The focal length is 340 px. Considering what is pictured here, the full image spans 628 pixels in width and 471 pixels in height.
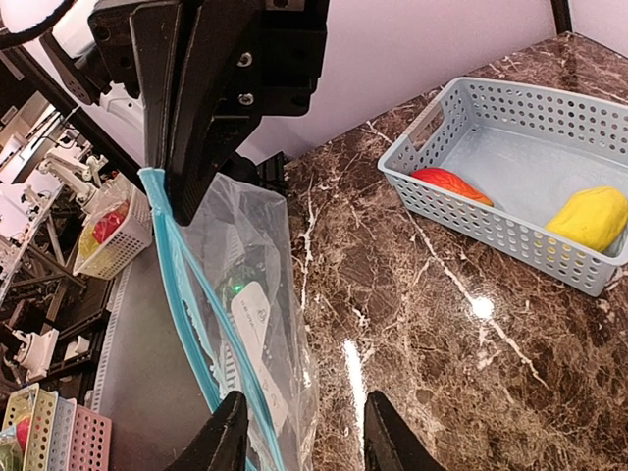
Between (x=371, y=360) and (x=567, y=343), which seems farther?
(x=371, y=360)

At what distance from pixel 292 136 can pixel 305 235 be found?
265 mm

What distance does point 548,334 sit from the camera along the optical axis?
0.821 feet

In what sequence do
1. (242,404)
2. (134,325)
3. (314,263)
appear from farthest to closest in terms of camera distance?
(134,325)
(314,263)
(242,404)

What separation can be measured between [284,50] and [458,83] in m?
0.39

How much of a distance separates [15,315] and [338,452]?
266.1cm

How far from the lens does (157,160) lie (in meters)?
0.09

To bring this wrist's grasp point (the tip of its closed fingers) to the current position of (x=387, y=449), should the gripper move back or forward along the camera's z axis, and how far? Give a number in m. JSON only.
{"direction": "back", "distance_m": 0.027}

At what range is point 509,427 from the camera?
22.3 centimetres

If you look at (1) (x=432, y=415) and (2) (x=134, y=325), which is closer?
(1) (x=432, y=415)

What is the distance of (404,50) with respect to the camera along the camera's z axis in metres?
0.55

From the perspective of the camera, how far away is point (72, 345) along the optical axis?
0.74 meters

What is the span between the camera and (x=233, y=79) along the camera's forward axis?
0.12 meters

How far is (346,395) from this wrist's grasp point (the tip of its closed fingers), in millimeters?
261

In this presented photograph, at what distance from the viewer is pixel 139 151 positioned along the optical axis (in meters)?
0.66

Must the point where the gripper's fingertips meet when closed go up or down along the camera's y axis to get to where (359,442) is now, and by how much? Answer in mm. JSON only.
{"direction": "down", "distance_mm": 150}

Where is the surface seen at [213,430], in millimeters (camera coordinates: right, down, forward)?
(-22, 47, 70)

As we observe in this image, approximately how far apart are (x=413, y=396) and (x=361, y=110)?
0.54 metres

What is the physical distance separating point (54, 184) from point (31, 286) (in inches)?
44.84

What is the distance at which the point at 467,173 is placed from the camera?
412mm

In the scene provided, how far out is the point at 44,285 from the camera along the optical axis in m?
2.70

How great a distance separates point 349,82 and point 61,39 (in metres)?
0.50

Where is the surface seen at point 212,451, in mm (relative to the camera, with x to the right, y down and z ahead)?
(-20, 48, 62)

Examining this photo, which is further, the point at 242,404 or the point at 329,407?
the point at 329,407

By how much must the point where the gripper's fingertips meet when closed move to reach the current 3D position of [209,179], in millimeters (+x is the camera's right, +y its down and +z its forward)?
(-36, -73, 27)

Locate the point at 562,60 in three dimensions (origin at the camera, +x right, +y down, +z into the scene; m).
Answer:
(0.472, -0.322, 0.430)

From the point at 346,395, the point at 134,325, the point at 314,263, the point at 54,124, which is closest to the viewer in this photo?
the point at 346,395
